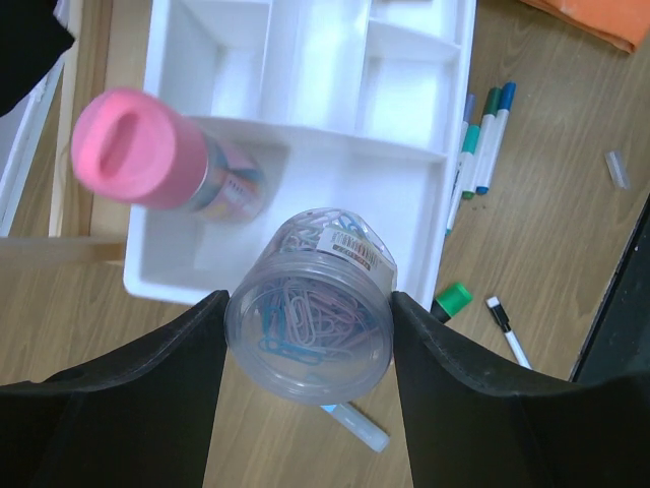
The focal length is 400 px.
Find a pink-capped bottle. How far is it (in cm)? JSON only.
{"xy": [140, 153], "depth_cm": 14.1}
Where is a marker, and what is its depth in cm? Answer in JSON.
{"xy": [489, 163], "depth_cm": 43.3}
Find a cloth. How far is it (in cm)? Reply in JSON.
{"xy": [620, 20], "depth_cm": 40.3}
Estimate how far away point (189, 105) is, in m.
0.237
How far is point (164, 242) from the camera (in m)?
0.226
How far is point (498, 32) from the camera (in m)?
0.436
